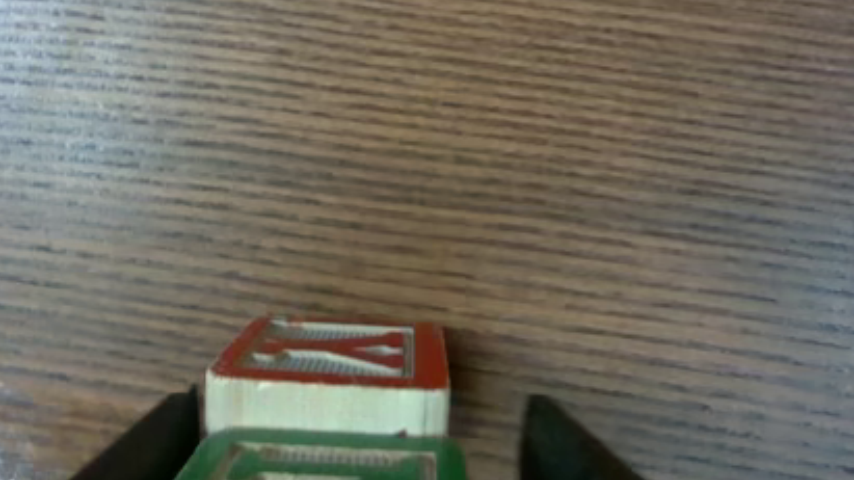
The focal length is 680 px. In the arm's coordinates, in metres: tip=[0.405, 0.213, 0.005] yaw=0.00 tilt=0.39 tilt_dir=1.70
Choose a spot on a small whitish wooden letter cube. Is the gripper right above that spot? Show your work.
Small whitish wooden letter cube: at (308, 375)
Going straight down, the gripper lands at: (357, 426)
Gap right in the picture: about -0.005 m
Gap up in the picture: about 0.012 m
Picture right, in the arm's axes = (cos(yaw), sin(yaw)) = (cos(0.00), sin(0.00)) = (1.000, 0.000)
Picture up, in the arm's axes = (-sin(yaw), cos(yaw)) = (0.000, 1.000)
Move = gap right * picture right + gap up * picture up = -0.005 * (1.000, 0.000) + 0.012 * (0.000, 1.000) = (-0.005, 0.012) m
New position = tip + move = (0.405, 0.213) + (-0.005, 0.012) = (0.400, 0.225) m
Length of the move = sqrt((-0.005)^2 + 0.012^2) = 0.013 m
Lined up (within 0.02 m)? 0.013 < 0.02, so yes
